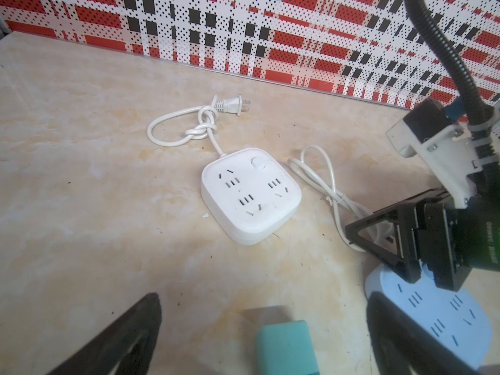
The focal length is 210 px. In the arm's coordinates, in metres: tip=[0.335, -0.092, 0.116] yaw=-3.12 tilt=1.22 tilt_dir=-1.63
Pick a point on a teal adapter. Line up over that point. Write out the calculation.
Teal adapter: at (284, 347)
Where the gripper would land: (231, 345)
Offset right in the image ≈ 0.037 m
Offset up in the image ≈ -0.003 m
Image right, in the arm's axes = (cos(yaw), sin(yaw)) = (cos(-3.12), sin(-3.12)) = (-1.000, -0.022)
Image up, in the arm's axes = (-sin(yaw), cos(yaw)) = (0.022, -1.000)
Move = offset right * image right + offset up * image up = 0.037 * (-1.000, -0.022) + (-0.003) * (0.022, -1.000) = (-0.037, 0.002) m
Target = tip + move = (0.335, -0.092) + (-0.037, 0.002) = (0.298, -0.090) m
Length of the move = sqrt((-0.037)^2 + 0.002^2) = 0.037 m
Lined up before moving (within 0.02 m)? 0.037 >= 0.02, so no
